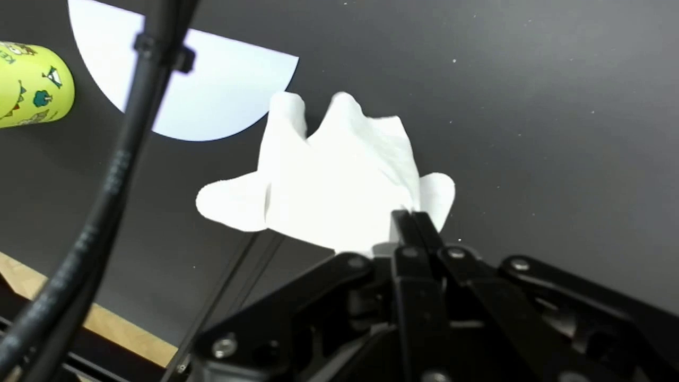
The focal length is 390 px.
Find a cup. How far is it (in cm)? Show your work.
Pixel: (36, 78)
Edges: (37, 45), (37, 122)
Apparent size = 122 - 45 = 77 px
True size ≈ 8.4 cm
Distance = focal length · true size / apparent size = 390 · 8.4 / 77 = 42.5 cm
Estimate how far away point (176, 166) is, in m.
0.461
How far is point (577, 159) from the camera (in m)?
0.400
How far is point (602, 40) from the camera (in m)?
0.367
